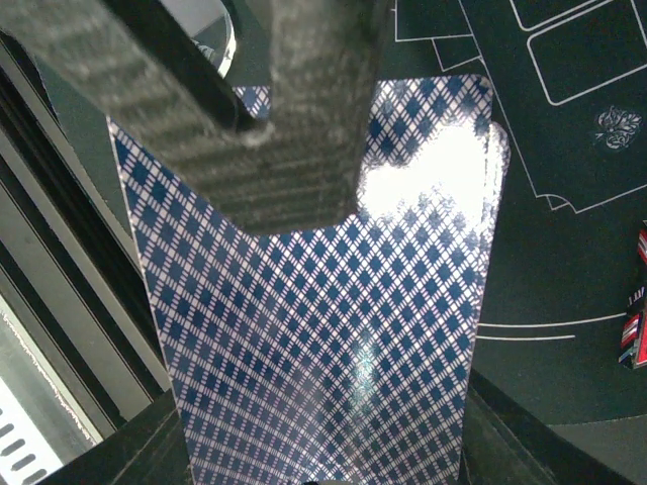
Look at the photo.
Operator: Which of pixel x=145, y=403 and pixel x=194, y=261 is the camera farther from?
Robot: Pixel x=145, y=403.
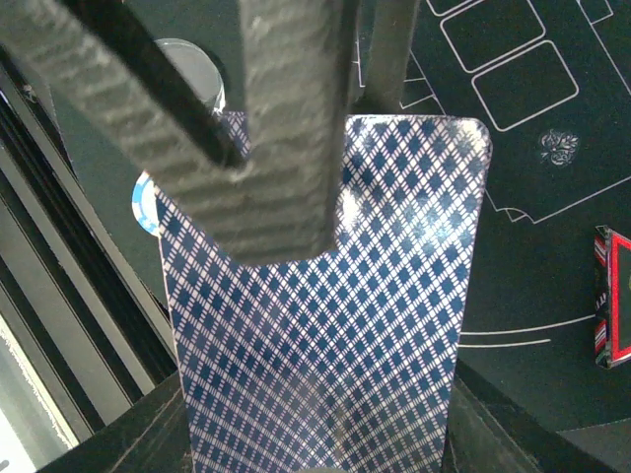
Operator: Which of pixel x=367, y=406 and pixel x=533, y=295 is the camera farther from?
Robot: Pixel x=533, y=295.
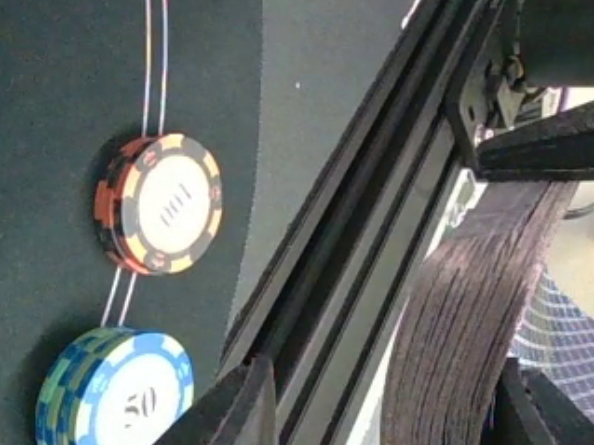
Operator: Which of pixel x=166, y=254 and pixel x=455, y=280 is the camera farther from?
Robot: Pixel x=166, y=254.
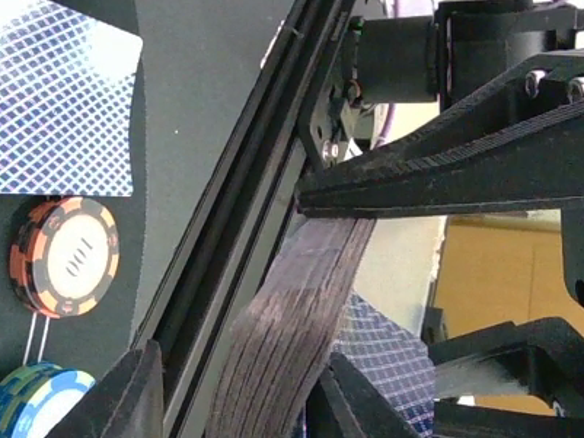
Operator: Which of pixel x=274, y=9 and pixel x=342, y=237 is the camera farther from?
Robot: Pixel x=274, y=9.
